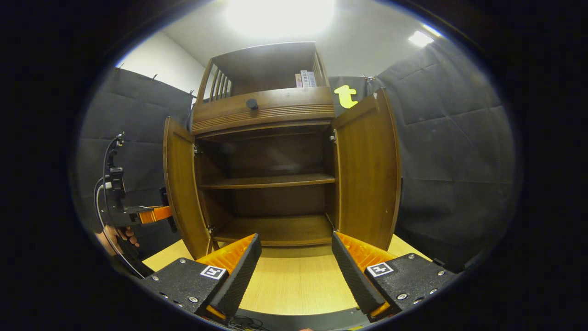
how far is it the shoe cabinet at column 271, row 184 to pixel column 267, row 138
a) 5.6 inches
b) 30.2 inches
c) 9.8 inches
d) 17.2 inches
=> d) 17.2 inches
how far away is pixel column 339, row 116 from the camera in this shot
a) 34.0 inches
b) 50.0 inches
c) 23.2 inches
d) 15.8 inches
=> d) 15.8 inches
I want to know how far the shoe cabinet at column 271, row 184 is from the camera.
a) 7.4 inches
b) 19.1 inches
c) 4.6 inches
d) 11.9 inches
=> b) 19.1 inches
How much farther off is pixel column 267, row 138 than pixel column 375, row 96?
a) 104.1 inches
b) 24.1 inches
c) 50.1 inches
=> b) 24.1 inches
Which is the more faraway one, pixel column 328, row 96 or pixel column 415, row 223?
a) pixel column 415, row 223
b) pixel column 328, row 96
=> a) pixel column 415, row 223
